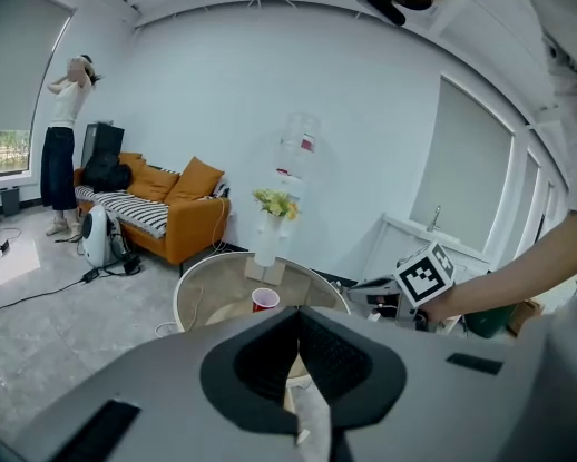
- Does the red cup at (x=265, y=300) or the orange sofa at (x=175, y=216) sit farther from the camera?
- the orange sofa
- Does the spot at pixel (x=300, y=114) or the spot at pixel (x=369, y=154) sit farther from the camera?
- the spot at pixel (x=369, y=154)
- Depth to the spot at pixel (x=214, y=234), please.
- 1.345 m
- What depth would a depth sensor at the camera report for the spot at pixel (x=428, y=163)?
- 1.157 m
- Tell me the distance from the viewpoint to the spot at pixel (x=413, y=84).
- 0.956 m
